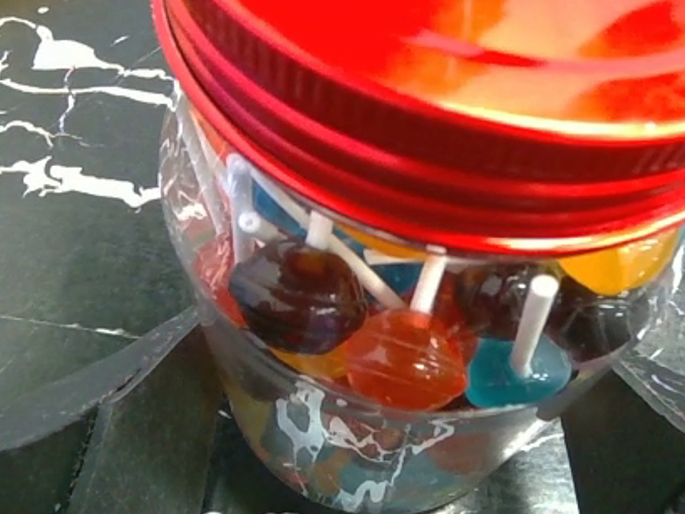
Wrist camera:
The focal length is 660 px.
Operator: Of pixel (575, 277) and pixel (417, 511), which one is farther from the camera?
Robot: pixel (417, 511)
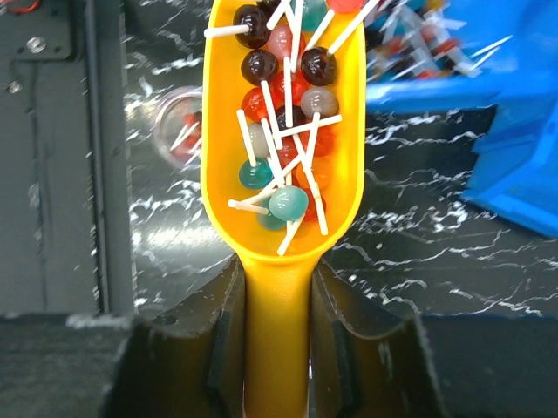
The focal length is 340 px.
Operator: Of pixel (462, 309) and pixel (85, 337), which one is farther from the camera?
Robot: pixel (462, 309)
